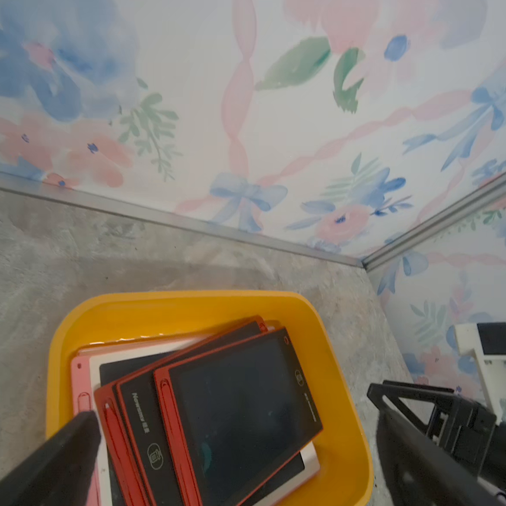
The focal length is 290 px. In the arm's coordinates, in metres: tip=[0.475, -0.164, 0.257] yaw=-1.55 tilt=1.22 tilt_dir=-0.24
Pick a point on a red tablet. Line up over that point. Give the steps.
Red tablet: at (240, 417)
Where the gripper would land: (81, 472)
Gap right in the image ≈ 0.154 m
Gap up in the image ≈ 0.054 m
Image right, in the arm's axes = (cos(yaw), sin(yaw)) = (cos(-1.55), sin(-1.55)) = (0.021, -1.000)
Image up, in the arm's axes = (-sin(yaw), cos(yaw)) = (1.000, 0.021)
Move = gap right · image right + gap up · image up = 0.154 · (0.021, -1.000) + 0.054 · (1.000, 0.021) = (0.057, -0.153) m
New position = tip + move = (0.475, -0.164) + (0.057, -0.153) = (0.532, -0.317) m
Length of the move = √(0.057² + (-0.153)²) = 0.163 m
Lined up already (within 0.02 m)? 0.163 ≥ 0.02, so no
